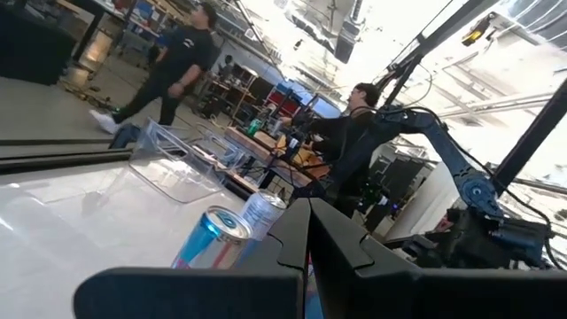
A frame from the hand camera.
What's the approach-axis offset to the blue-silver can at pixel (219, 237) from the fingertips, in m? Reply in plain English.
The gripper's remaining advance to be level with the blue-silver can at pixel (219, 237) is 0.127m.
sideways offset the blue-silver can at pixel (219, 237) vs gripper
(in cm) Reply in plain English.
Lining my fingers up with the blue-silver can at pixel (219, 237) takes a sideways move of 7.1cm left.
